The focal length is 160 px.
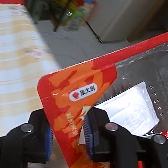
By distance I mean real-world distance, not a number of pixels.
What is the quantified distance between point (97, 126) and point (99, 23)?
65.69 inches

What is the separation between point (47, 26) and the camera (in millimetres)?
1471

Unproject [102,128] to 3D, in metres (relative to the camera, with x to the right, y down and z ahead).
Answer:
(0.011, 0.025, 0.086)

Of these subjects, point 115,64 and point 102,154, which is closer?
point 102,154

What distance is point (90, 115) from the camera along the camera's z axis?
0.095 meters

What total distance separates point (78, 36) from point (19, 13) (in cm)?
124.0

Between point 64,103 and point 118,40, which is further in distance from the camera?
point 118,40

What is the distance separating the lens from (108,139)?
0.080m

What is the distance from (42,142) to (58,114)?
2.0 centimetres

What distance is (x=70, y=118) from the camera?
9.4 centimetres

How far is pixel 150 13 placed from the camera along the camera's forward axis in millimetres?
1596

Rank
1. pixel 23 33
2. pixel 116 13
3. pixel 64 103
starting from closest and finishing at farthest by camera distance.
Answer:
pixel 64 103 → pixel 23 33 → pixel 116 13

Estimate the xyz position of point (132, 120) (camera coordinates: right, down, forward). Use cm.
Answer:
(3.9, 3.1, 12.2)

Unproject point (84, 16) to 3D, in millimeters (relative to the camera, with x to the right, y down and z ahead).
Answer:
(15, -677, 1505)

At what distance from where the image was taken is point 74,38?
155.4cm

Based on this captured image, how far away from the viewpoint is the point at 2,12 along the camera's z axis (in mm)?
382

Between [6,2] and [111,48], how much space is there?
1.447 m

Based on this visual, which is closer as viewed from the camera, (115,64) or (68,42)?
(115,64)

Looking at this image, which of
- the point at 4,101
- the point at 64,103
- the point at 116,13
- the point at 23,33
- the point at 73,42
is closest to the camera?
the point at 64,103

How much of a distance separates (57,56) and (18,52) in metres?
1.029

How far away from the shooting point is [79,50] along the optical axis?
59.15 inches

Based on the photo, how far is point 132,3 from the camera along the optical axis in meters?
1.262

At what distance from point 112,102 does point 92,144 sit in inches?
1.82
